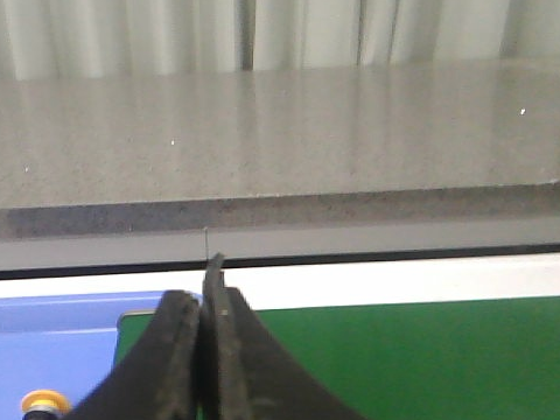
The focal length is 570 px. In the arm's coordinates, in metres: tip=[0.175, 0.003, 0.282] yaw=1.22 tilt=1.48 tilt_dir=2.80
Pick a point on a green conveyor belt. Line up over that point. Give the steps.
Green conveyor belt: at (460, 376)
Going straight down, the gripper lands: below the image
Error right in the image ≈ 0.181 m
Error up in the image ≈ 0.215 m
Image right, in the arm's axes = (cos(yaw), sin(yaw)) = (cos(1.22), sin(1.22)) = (0.344, 0.939)
Image up, in the arm's axes = (-sin(yaw), cos(yaw)) = (-0.939, 0.344)
Move = error right · image right + error up · image up = 0.181 · (0.344, 0.939) + 0.215 · (-0.939, 0.344) = (-0.140, 0.244) m
Target = tip + move = (0.175, 0.003) + (-0.140, 0.244) = (0.035, 0.247) m
Length of the move = √((-0.140)² + 0.244²) = 0.281 m
Lined up already (within 0.02 m)? 0.281 ≥ 0.02, so no
